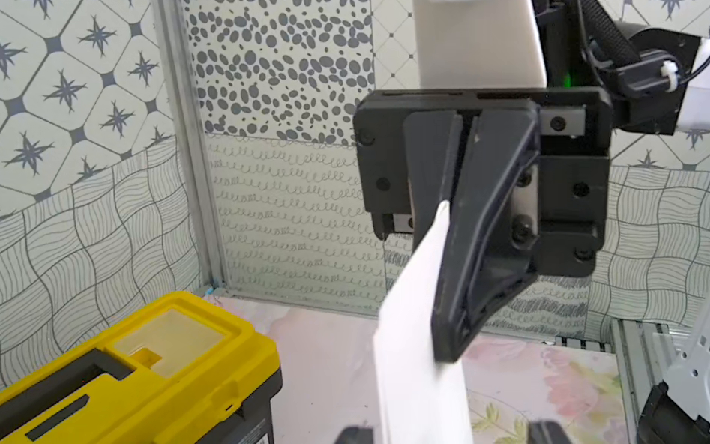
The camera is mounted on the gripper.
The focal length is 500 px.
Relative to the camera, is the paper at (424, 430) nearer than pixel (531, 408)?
yep

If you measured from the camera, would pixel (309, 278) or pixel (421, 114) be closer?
Pixel (421, 114) is the nearer one.

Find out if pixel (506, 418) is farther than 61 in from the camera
nope

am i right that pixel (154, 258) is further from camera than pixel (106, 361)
yep

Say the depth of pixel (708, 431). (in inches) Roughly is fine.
That's 17 in.

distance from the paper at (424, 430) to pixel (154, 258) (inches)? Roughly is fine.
About 35 in apart.

